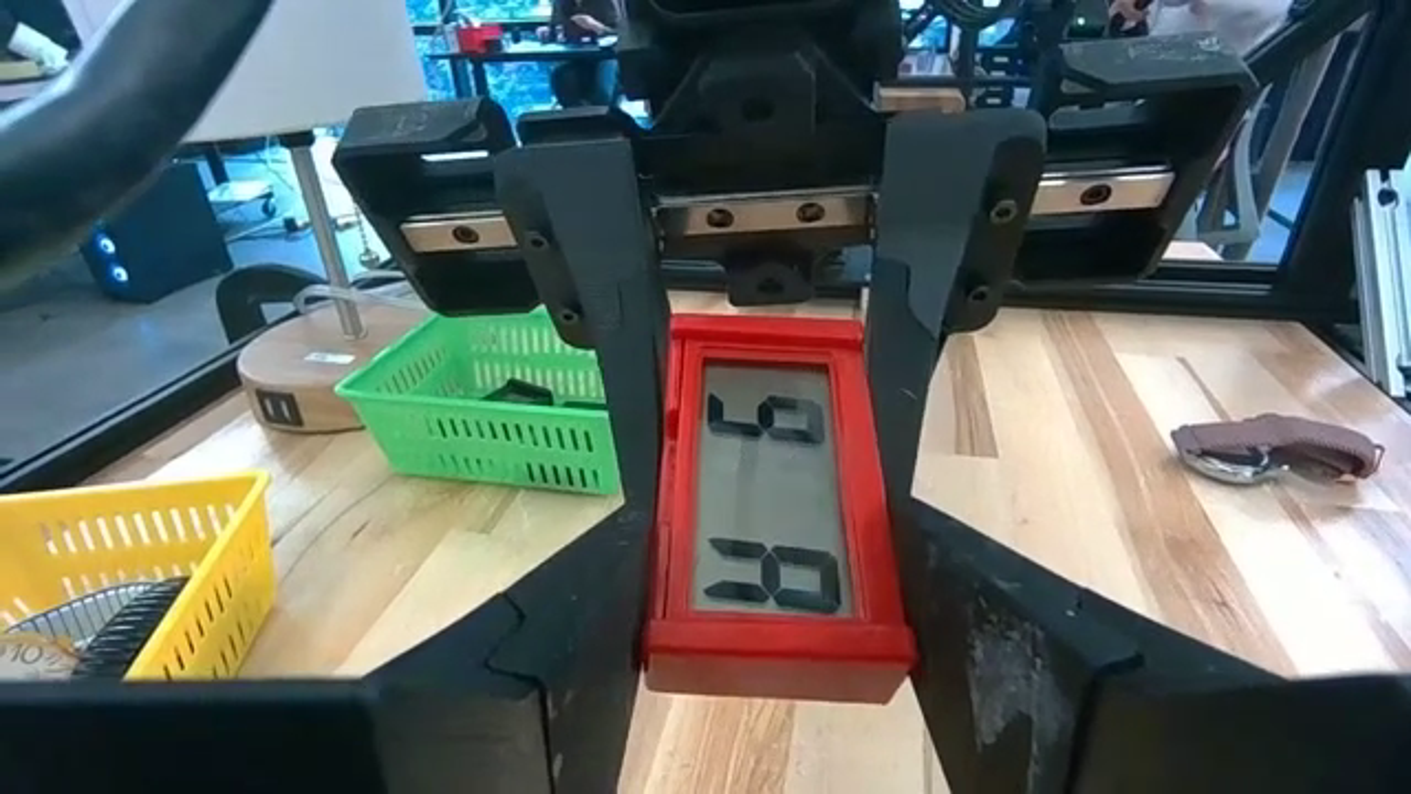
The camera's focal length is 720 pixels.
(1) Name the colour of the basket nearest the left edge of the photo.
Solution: The basket nearest the left edge is yellow.
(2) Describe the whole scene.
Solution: A black gripper holds a red-framed digital display over a light wooden tabletop. Yellow and green plastic baskets and a lamp with a round wooden base are on the left, and a watch-like item with a brownish strap lies on the right. Behind the table is a busy indoor workspace with large windows, equipment and people.
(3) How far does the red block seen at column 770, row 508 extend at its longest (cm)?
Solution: 6.2 cm.
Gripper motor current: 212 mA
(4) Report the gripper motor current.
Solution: The gripper motor current is 212 mA.
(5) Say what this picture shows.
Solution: A black gripper is holding a red device with a grey digital display above a wooden table.
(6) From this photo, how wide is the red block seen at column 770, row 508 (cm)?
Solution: 3.3 cm.
